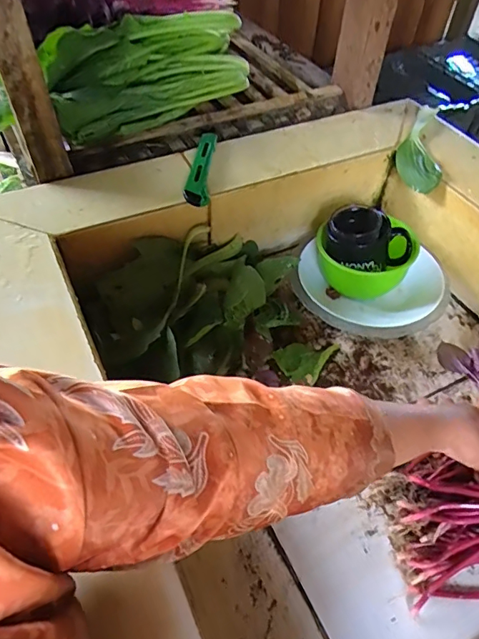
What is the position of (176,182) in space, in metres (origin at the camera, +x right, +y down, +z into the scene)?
(-0.080, -0.173, 0.587)

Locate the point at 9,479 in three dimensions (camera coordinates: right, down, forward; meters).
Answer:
(-0.088, 0.062, 0.178)

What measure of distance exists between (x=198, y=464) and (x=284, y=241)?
521 millimetres

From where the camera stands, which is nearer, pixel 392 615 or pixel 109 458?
pixel 109 458

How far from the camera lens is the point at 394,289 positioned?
642 mm

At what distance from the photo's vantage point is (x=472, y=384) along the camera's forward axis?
23.39 inches

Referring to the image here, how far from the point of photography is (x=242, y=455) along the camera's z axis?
0.279 m

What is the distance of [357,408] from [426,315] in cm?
30.1

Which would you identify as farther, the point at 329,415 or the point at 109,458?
the point at 329,415

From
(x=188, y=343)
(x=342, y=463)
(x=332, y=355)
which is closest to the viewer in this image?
(x=342, y=463)

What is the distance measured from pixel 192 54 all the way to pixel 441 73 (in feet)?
6.191

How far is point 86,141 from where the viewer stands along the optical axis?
61.7 centimetres

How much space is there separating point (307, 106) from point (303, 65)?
0.599ft

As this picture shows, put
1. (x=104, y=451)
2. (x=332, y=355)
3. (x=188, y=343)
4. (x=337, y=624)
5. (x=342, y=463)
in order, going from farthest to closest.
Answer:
(x=332, y=355) → (x=188, y=343) → (x=337, y=624) → (x=342, y=463) → (x=104, y=451)

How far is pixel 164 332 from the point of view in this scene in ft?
1.832

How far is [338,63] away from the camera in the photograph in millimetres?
709

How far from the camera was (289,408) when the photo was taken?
318 millimetres

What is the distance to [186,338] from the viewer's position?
22.34 inches

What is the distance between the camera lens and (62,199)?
570 millimetres

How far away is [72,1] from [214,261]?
408 millimetres

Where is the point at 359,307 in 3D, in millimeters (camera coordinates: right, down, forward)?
(170, -17, 654)

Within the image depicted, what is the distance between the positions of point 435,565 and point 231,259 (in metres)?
0.440

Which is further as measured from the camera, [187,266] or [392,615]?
[187,266]
